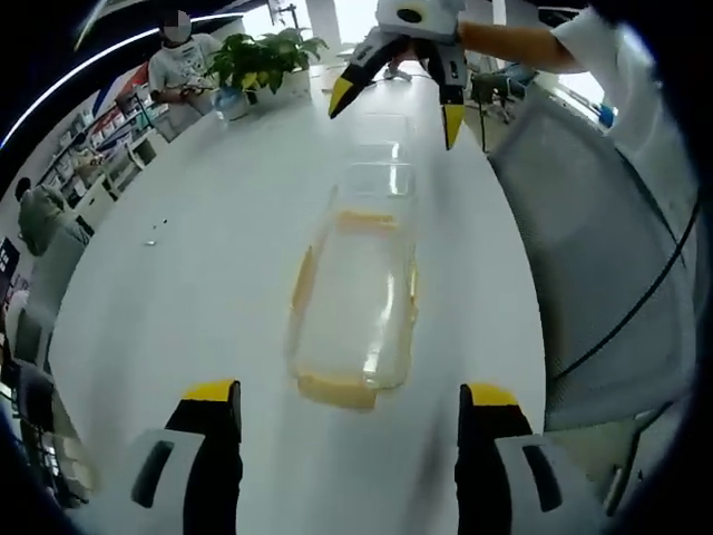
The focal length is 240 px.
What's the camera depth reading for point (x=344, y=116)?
The camera is 18.5 inches from point (x=344, y=116).
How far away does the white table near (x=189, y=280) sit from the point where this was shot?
Approximately 10.2 inches.
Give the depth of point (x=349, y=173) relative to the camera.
12.9 inches or so.
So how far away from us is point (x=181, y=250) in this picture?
Roughly 11.5 inches.
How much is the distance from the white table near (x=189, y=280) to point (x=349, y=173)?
Close to 10.7 inches.
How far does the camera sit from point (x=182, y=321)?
8.9 inches.
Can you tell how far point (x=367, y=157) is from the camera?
Point (x=367, y=157) sits about 13.8 inches away.
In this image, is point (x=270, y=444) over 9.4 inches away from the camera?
no
